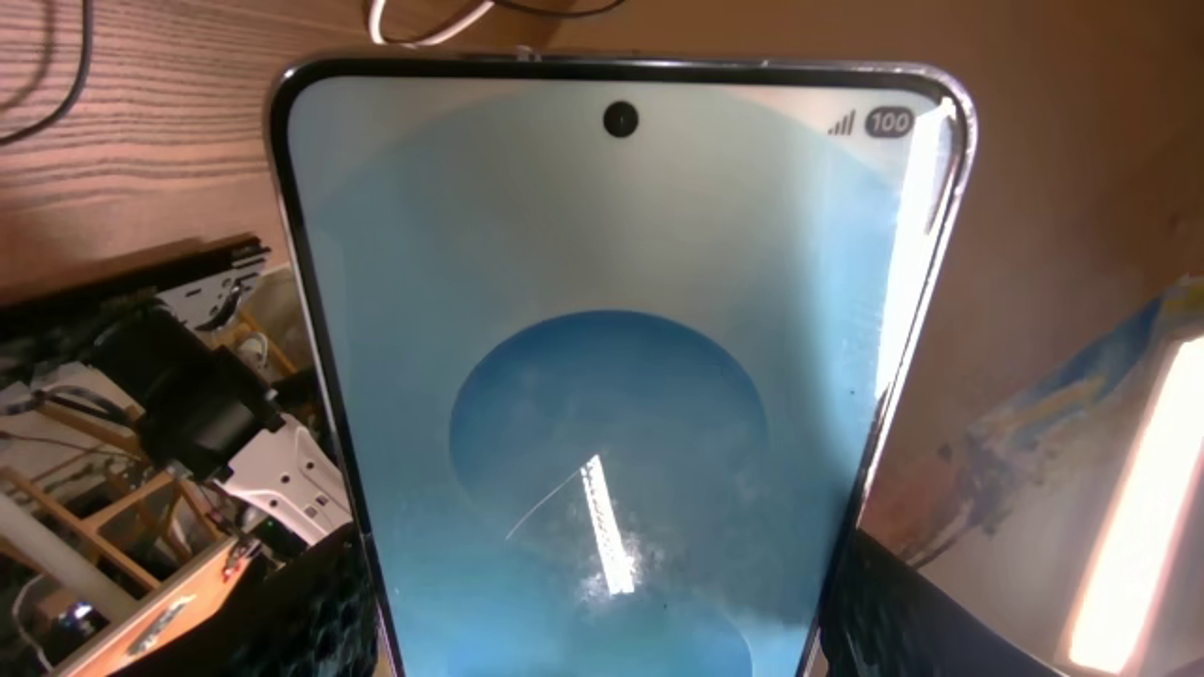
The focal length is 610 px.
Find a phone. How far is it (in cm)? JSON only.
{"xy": [616, 245], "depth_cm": 6.4}
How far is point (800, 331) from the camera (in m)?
0.069
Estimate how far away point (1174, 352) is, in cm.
157.5
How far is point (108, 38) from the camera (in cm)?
31.4
